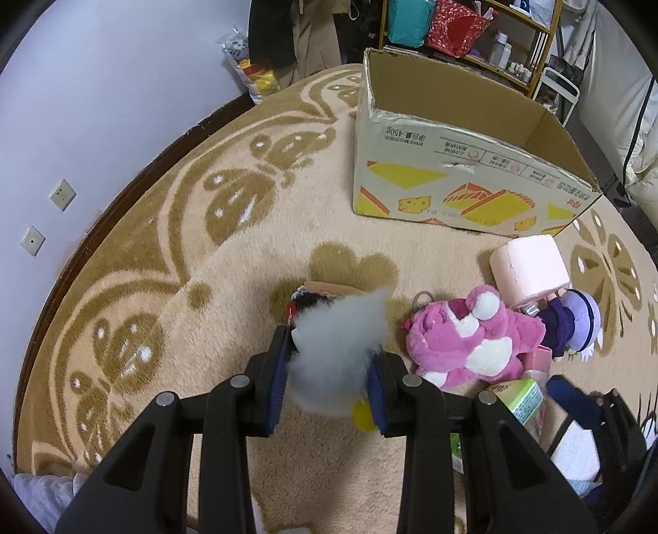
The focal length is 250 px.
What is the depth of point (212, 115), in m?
0.932
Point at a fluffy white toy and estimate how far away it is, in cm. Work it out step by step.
Position in the image: (337, 338)
Opposite edges: (296, 347), (373, 354)
Apparent size = √((373 - 296)² + (354 - 347)²) = 77 px
Real size ≈ 3.1 cm
Depth = focal length · real size / apparent size = 250 · 3.1 / 77 = 10.1 cm
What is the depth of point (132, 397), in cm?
14.1
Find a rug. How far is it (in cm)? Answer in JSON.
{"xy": [188, 288], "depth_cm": 19.0}
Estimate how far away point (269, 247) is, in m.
0.209
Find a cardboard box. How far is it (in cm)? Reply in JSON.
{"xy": [455, 149], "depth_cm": 13.5}
